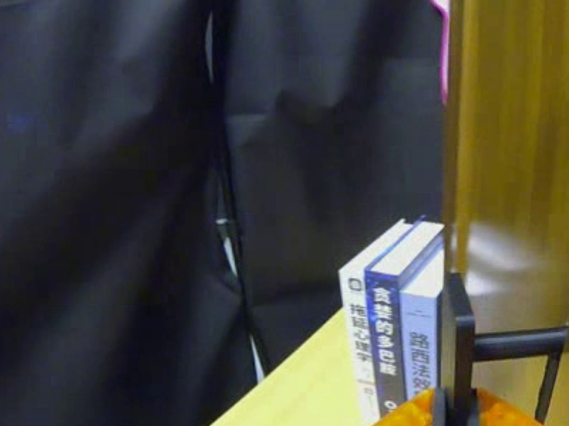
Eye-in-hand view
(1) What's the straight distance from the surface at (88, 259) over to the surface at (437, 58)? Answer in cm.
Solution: 60.2
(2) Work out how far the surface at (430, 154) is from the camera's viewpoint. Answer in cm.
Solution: 68.1
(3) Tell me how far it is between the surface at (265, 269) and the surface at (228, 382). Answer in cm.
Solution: 28.1
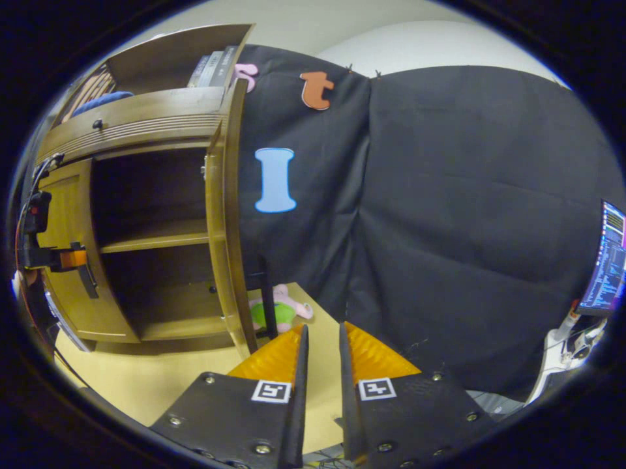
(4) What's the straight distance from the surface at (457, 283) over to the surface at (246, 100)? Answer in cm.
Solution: 117.9
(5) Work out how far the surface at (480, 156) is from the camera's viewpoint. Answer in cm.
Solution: 46.0
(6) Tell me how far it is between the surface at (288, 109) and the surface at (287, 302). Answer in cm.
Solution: 90.1
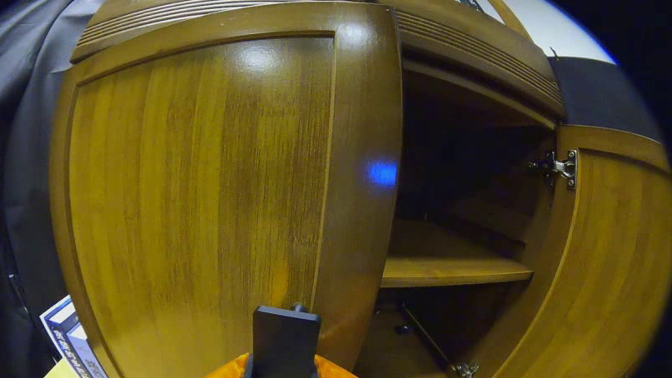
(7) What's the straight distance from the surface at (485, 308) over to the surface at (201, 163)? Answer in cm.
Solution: 42.4
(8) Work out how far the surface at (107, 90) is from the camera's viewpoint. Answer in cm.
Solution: 12.7
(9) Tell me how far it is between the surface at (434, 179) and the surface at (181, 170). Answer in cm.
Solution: 48.0
